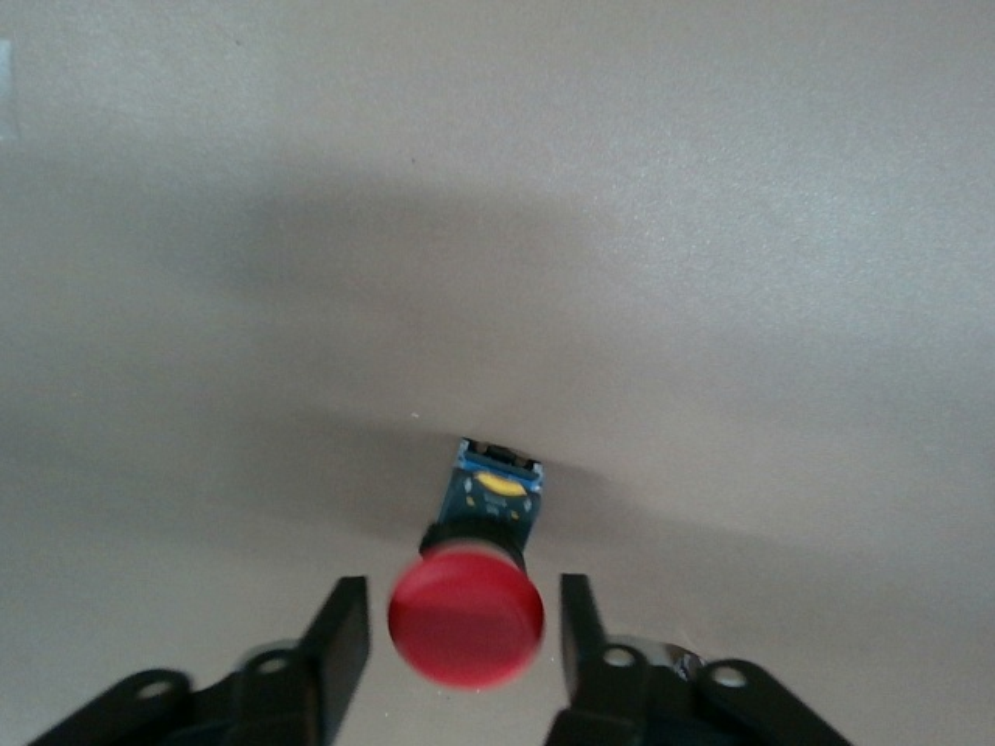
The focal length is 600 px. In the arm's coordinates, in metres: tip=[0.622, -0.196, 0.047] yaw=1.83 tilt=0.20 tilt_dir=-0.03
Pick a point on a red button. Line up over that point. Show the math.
Red button: at (464, 617)
Spot straight below the gripper: (464, 607)
Gap right in the picture ≈ 0.002 m
Gap up in the picture ≈ 0.012 m
Picture right, in the arm's axes = (cos(yaw), sin(yaw)) = (cos(1.83), sin(1.83)) = (-0.256, 0.967)
Picture up, in the arm's axes = (-sin(yaw), cos(yaw)) = (-0.967, -0.256)
Move = gap right × picture right + gap up × picture up = 0.002 × (-0.256, 0.967) + 0.012 × (-0.967, -0.256) = (-0.012, -0.001) m
Goal = tip + move = (0.622, -0.196) + (-0.012, -0.001) = (0.610, -0.197) m
Distance to move = √((-0.012)² + (-0.001)²) = 0.012 m
Already lined up (within 0.02 m)? 0.012 < 0.02, so yes
